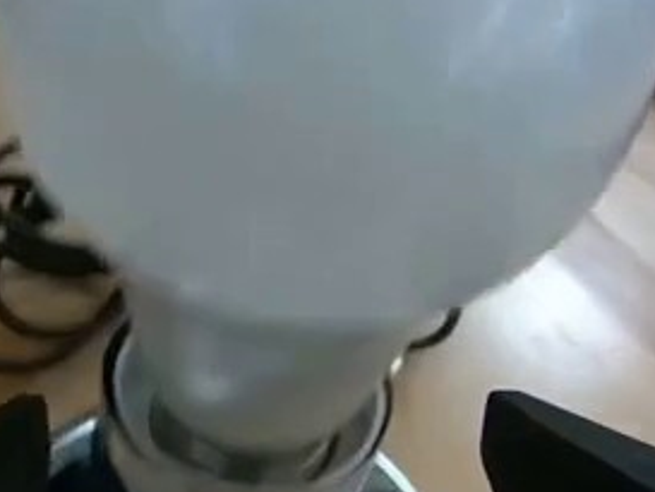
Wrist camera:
Q: Which is closer: the surface at (248, 226), the surface at (17, 262)?
A: the surface at (248, 226)
Q: Which object has the greater depth, the surface at (128, 248) or the surface at (413, 363)?
A: the surface at (413, 363)
Q: which one is more distant the surface at (279, 272) or the surface at (596, 320)
A: the surface at (596, 320)
